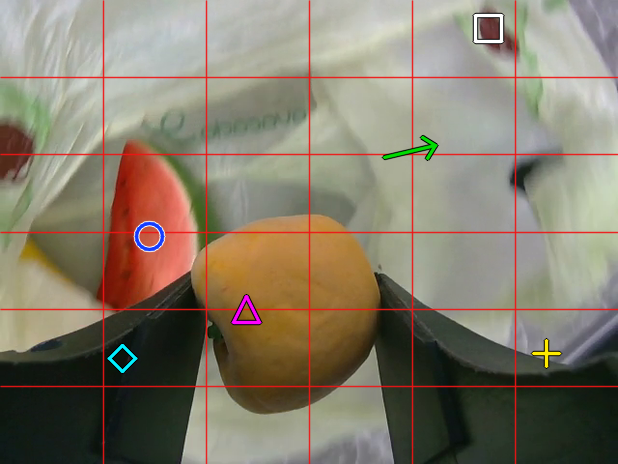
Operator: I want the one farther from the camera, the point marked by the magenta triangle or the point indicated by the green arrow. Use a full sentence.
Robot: In this photo, of the point marked by the magenta triangle and the point indicated by the green arrow, the more distant one is the point indicated by the green arrow.
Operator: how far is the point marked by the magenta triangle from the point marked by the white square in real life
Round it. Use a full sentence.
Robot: In the real scene, the point marked by the white square and the point marked by the magenta triangle are separated by 31 centimetres, point to point.
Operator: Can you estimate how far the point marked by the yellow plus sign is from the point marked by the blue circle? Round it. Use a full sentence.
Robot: The real-world distance between the point marked by the blue circle and the point marked by the yellow plus sign is approximately 34 centimetres.
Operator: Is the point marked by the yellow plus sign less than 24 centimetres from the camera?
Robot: Nope.
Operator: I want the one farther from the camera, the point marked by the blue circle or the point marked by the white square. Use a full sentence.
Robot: Between the point marked by the blue circle and the point marked by the white square, the one lying at greater depth is the point marked by the white square.
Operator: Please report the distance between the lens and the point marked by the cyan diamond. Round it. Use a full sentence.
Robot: The image puts the point marked by the cyan diamond at a depth of 8 centimetres.
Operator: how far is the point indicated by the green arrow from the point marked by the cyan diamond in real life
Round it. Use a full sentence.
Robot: The segment joining the point marked by the cyan diamond and the point indicated by the green arrow has a length of 27 centimetres.
